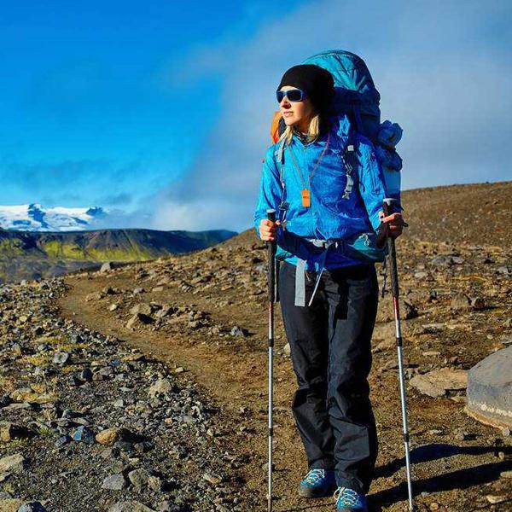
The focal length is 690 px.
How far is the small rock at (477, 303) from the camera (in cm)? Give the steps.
Edges: (469, 303), (486, 303)
True span ≈ 29.8 cm
Span in the image = 486 - 469 = 17 px
Depth = focal length * true span / span in the image = 690 * 29.8 / 17 = 1209.5 cm
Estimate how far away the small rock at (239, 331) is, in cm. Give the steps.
Edges: (229, 332), (246, 333)
True span ≈ 31.9 cm
Span in the image = sqrt((246 - 229)^2 + (333 - 332)^2) = 17 px
Depth = focal length * true span / span in the image = 690 * 31.9 / 17 = 1294.8 cm
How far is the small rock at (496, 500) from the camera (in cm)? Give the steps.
Edges: (485, 498), (511, 499)
True span ≈ 19.5 cm
Span in the image = sqrt((511 - 485)^2 + (499 - 498)^2) = 26 px
Depth = focal length * true span / span in the image = 690 * 19.5 / 26 = 517.5 cm
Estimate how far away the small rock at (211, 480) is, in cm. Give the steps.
Edges: (203, 476), (221, 482)
True span ≈ 17.3 cm
Span in the image = sqrt((221 - 203)^2 + (482 - 476)^2) = 19 px
Depth = focal length * true span / span in the image = 690 * 17.3 / 19 = 628.3 cm
